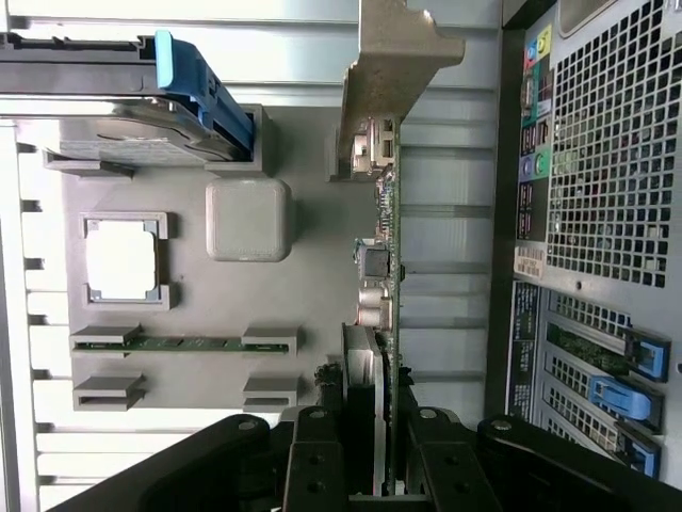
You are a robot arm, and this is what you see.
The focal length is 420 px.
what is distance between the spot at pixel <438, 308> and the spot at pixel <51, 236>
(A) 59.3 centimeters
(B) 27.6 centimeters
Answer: B
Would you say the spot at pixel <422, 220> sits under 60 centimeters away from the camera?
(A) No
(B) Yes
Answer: B
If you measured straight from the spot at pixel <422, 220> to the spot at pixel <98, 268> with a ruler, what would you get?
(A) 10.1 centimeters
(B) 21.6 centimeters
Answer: B
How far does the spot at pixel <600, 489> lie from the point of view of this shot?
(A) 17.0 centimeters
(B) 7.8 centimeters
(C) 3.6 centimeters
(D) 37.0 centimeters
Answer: B
